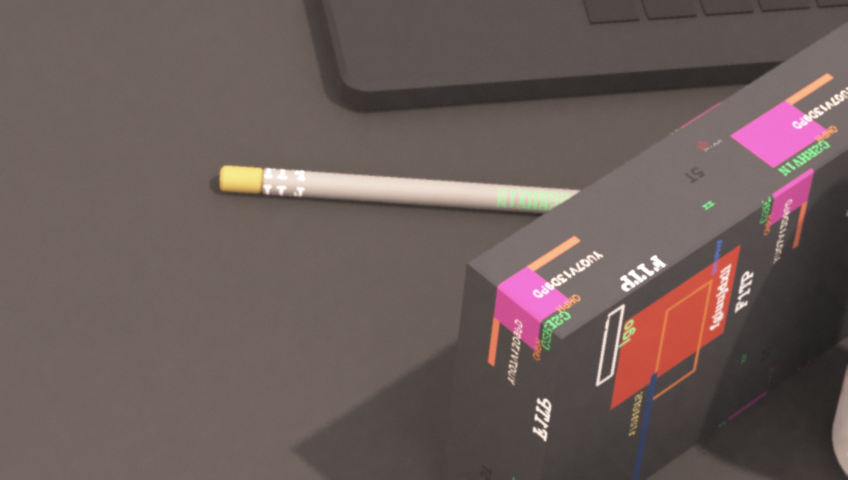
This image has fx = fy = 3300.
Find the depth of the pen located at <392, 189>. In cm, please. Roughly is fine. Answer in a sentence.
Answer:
The pen located at <392, 189> lies at roughly 100 centimetres from the camera.
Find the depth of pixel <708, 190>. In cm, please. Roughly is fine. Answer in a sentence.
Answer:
Pixel <708, 190> lies at roughly 89 centimetres from the camera.
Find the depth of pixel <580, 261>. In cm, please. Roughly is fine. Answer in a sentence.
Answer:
Pixel <580, 261> lies at roughly 87 centimetres from the camera.
